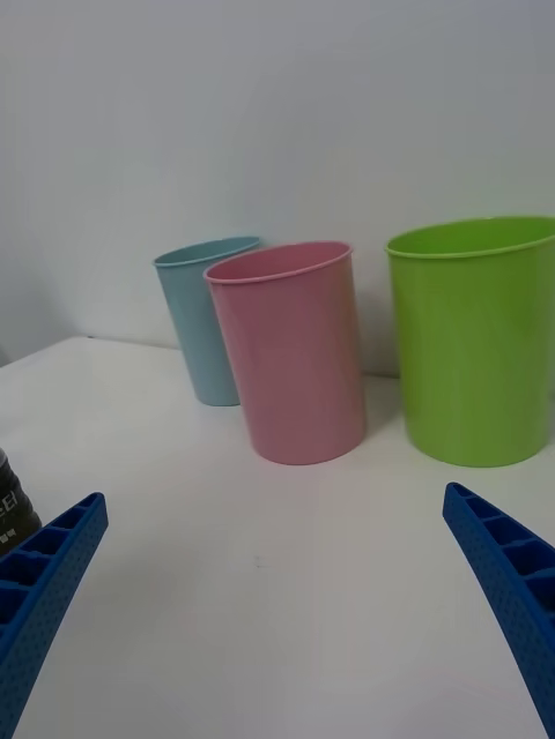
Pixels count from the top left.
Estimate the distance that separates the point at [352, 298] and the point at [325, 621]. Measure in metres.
roughly 0.311 m
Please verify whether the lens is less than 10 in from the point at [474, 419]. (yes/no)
no
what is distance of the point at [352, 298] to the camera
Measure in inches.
roughly 19.3 in
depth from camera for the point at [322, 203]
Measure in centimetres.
roughly 62.2 cm
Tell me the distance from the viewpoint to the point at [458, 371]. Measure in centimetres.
roughly 43.3 cm
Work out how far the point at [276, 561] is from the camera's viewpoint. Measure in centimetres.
roughly 40.4 cm
